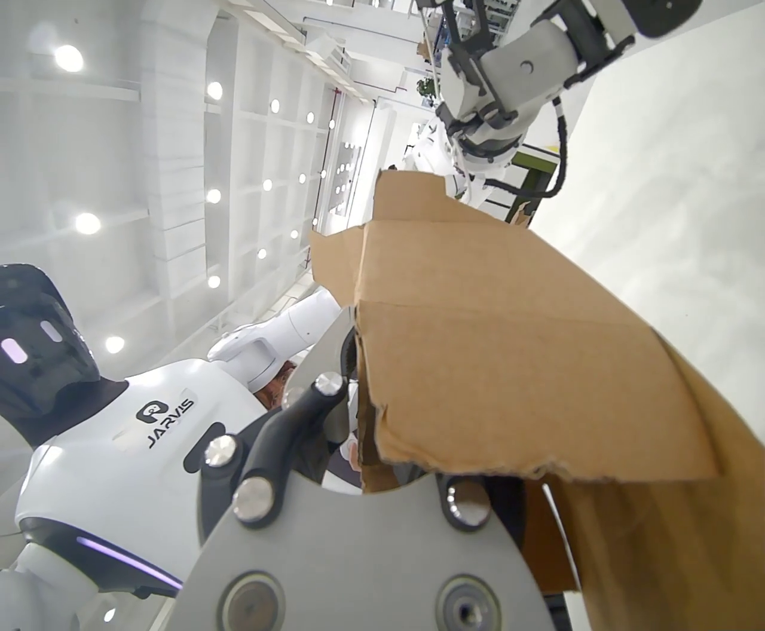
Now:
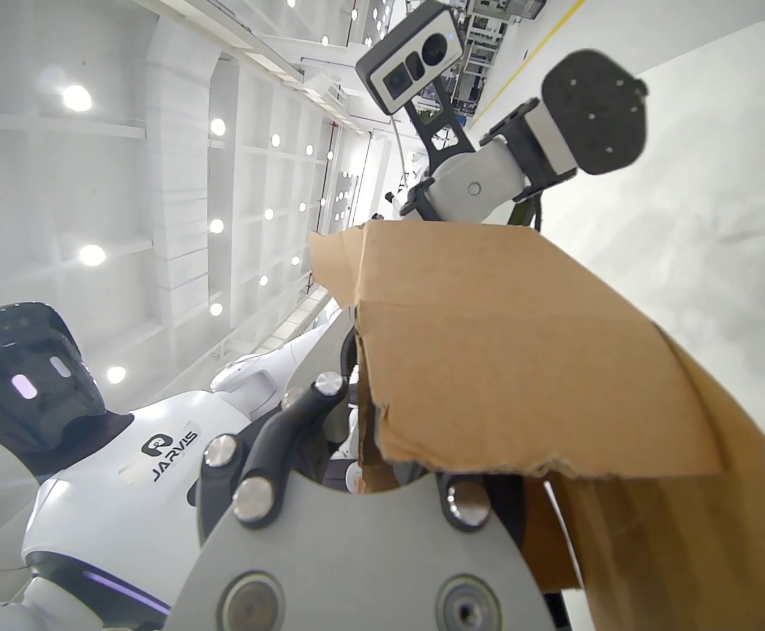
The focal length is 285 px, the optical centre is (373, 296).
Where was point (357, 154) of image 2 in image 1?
[360, 124]
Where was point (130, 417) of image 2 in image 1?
[125, 384]
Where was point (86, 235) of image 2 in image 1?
[80, 202]
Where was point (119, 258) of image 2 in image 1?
[115, 227]
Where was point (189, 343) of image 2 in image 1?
[187, 314]
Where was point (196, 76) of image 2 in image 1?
[192, 35]
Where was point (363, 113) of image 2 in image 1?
[368, 80]
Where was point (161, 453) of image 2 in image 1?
[156, 420]
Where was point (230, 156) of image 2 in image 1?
[227, 122]
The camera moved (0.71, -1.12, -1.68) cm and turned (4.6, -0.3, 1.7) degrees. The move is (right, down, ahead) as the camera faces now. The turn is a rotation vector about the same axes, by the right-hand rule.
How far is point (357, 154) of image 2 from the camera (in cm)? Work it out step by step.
Match in image 1: (360, 124)
Lens distortion: small
With the camera's turn undone = (360, 124) rotated by (-4.6, 0.3, -1.7) degrees = (357, 154)
Parallax in x = 357 − 357 = 0 px, too small to triangulate
Depth ≈ 690.0 cm
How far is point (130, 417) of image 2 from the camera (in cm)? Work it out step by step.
Match in image 1: (125, 384)
Lens distortion: too large to triangulate
Depth ≈ 39.9 cm
